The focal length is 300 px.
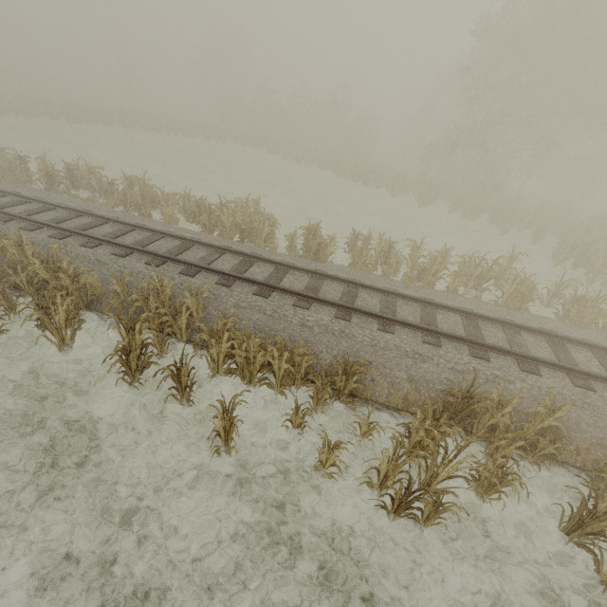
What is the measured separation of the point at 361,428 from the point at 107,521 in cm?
464

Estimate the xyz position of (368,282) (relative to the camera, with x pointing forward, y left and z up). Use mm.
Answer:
(10508, -2249, 739)

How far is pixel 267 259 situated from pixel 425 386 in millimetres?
6296

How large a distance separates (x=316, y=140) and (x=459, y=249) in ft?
105

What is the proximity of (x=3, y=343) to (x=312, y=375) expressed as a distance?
7658 mm

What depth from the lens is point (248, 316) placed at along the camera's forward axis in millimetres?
8250

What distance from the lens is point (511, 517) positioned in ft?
18.8

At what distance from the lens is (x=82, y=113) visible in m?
33.6

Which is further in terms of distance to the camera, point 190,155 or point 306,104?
point 306,104

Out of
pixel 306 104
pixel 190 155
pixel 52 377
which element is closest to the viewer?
pixel 52 377

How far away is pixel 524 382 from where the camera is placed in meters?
7.40

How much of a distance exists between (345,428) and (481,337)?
15.7 feet

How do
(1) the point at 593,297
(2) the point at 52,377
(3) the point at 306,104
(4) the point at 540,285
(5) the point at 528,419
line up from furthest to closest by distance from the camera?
(3) the point at 306,104
(4) the point at 540,285
(1) the point at 593,297
(2) the point at 52,377
(5) the point at 528,419

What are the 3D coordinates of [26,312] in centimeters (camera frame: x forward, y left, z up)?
(842, 770, -25)

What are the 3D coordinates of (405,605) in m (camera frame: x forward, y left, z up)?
(4.50, -1.51, -4.48)

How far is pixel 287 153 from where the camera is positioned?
3219 cm

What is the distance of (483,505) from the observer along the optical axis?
5840mm

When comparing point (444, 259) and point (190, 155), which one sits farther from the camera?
point (190, 155)

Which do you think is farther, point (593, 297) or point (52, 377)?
point (593, 297)

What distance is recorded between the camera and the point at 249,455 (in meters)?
6.05

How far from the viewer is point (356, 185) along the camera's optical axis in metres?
27.8
